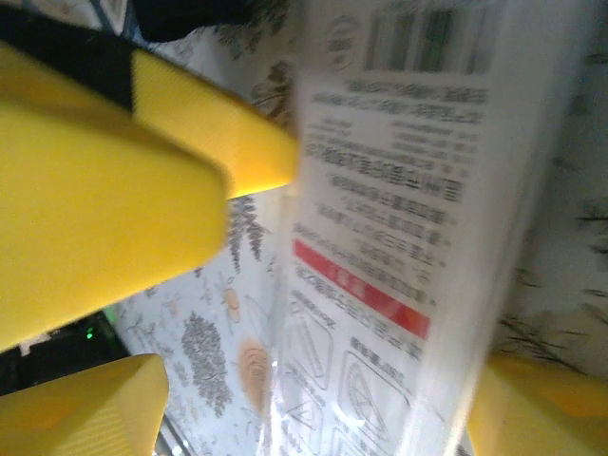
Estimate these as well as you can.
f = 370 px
How far into the scene is the spot at pixel [463, 370], counting from the camera in millimeters? Just the number.
=> 89
How far away from the viewer does the spot at pixel [353, 203] sit in millimeters? Just the number.
=> 107
Tell me how far it is between the spot at pixel [353, 203] and the spot at pixel [141, 409]. In millimeters, please. Just the number.
=> 73
